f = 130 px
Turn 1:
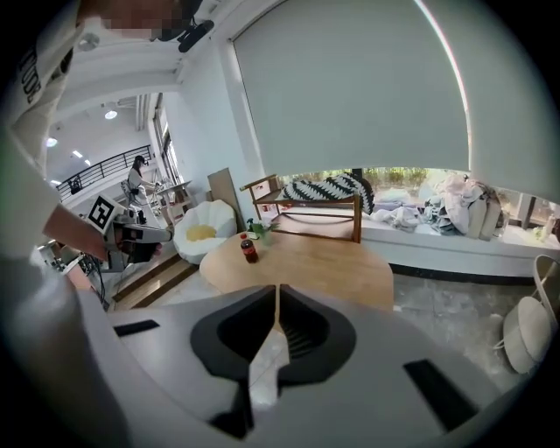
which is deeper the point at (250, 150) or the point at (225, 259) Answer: the point at (250, 150)
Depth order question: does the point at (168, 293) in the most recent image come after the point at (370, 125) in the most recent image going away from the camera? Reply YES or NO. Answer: YES
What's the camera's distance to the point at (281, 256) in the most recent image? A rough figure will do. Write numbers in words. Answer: six hundred fifty-nine millimetres
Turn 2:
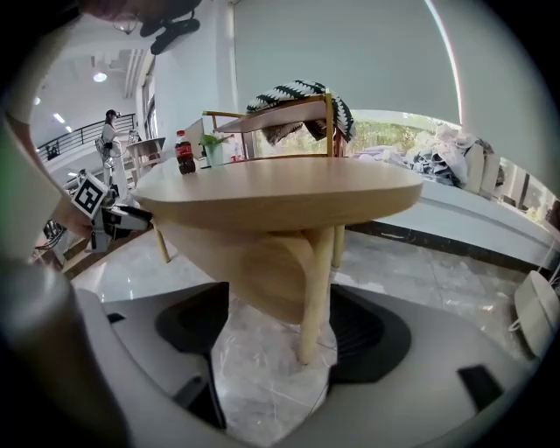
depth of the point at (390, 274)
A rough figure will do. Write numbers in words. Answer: four hundred seventy-nine millimetres
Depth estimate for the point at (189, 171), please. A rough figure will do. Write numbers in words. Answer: four hundred twenty-one millimetres
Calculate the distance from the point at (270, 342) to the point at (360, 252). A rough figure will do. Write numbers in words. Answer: six hundred two millimetres
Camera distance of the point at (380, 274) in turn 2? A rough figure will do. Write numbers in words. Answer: four hundred ninety-four millimetres
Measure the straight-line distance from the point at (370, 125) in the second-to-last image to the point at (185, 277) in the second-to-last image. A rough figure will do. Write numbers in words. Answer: two thousand two hundred thirty-eight millimetres
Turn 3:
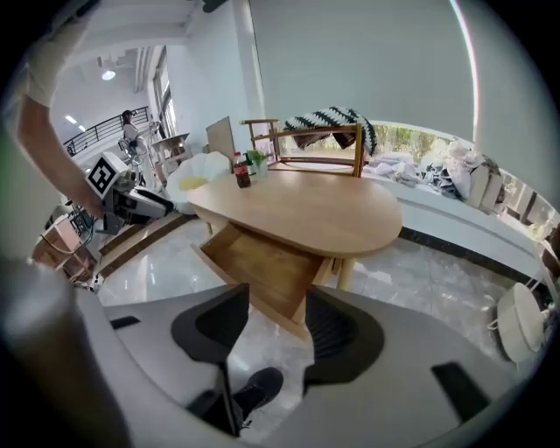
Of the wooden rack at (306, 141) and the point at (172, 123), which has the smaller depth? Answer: the wooden rack at (306, 141)
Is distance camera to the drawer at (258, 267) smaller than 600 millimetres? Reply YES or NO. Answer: YES
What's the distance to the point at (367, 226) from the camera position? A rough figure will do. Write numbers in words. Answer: two hundred seventy-six millimetres
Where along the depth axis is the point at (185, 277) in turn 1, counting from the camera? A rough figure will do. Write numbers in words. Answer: one thousand three hundred thirty-one millimetres
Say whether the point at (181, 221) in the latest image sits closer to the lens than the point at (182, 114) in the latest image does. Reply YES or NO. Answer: YES
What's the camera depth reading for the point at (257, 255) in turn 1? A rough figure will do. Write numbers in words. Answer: six hundred seventy-two millimetres
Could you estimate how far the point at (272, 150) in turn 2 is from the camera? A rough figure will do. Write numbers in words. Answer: one thousand four hundred sixty-six millimetres
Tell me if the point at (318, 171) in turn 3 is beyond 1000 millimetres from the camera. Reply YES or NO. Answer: NO
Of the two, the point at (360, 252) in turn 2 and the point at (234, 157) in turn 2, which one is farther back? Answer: the point at (234, 157) in turn 2
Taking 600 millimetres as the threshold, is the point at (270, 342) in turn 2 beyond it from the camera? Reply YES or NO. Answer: NO
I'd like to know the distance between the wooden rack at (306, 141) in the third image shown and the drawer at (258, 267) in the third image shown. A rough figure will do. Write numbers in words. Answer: nine hundred twenty-seven millimetres
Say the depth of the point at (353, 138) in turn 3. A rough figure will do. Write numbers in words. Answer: six hundred eighty-eight millimetres
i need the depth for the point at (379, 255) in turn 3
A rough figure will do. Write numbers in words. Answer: seven hundred fifteen millimetres
